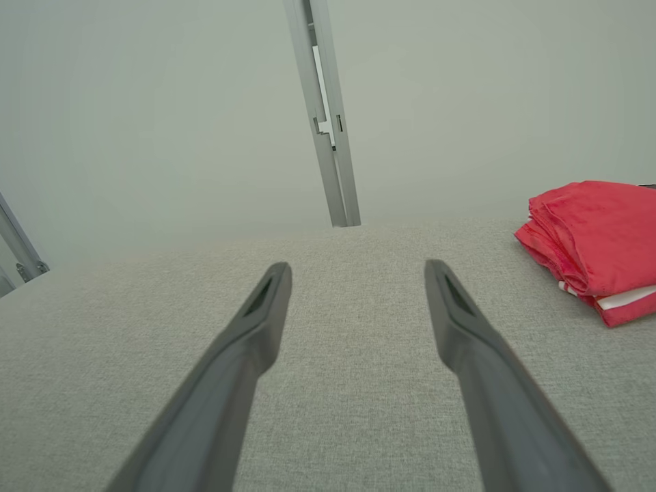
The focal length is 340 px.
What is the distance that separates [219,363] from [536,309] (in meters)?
0.288

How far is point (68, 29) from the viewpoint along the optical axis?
76.8 centimetres

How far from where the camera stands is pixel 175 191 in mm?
912

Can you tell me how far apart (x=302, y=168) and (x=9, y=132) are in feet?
2.715

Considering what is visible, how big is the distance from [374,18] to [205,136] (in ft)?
1.514

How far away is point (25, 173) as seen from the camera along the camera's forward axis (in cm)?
98.4

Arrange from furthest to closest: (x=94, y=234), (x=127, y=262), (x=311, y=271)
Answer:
(x=94, y=234)
(x=127, y=262)
(x=311, y=271)

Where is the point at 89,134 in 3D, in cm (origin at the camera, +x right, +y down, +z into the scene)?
(-61.4, -28.7, 88.5)

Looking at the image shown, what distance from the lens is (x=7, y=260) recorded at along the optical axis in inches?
42.55

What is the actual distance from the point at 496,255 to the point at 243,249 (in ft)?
1.127

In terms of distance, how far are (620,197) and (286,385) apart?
1.178 feet

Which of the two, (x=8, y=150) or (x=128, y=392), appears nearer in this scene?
(x=128, y=392)

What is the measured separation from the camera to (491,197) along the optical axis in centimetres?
75.6

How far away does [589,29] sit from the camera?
582 millimetres

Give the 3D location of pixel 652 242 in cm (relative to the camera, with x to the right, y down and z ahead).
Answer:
(27.6, -0.3, 26.7)

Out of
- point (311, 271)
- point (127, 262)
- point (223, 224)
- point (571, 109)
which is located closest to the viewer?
point (311, 271)

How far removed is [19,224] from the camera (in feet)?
3.543

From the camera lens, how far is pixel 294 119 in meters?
0.763

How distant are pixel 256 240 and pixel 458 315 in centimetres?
47.8

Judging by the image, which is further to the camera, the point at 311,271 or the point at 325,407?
the point at 311,271

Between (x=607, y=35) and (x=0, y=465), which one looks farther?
(x=607, y=35)

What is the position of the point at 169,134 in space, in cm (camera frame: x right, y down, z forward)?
(-38.6, -27.4, 84.0)

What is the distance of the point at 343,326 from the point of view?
0.997 feet
